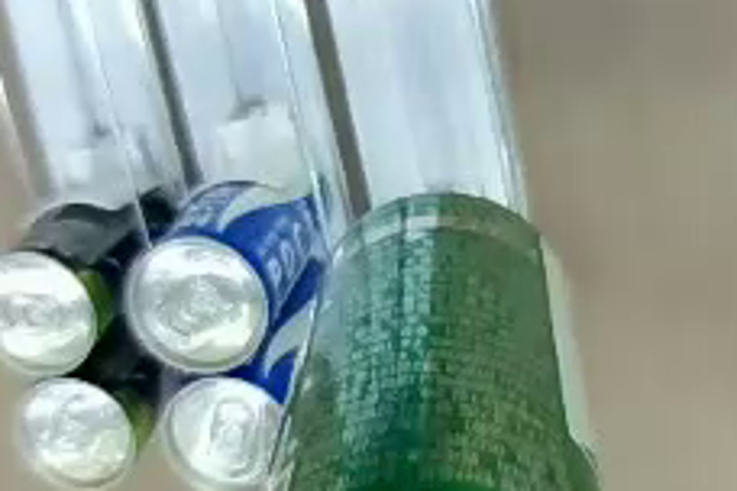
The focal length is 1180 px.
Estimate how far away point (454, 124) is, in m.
0.51
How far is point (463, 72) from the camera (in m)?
0.50
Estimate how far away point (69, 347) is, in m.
0.43
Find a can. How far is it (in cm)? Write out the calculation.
Position in the image: (237, 250)
Edge pixels: (170, 233), (280, 307)
Size in pixels = √((280 - 170)² + (307 - 233)²) = 133 px
True size ≈ 4.6 cm
Depth = focal length · true size / size in pixels = 1180 · 4.6 / 133 = 40.8 cm
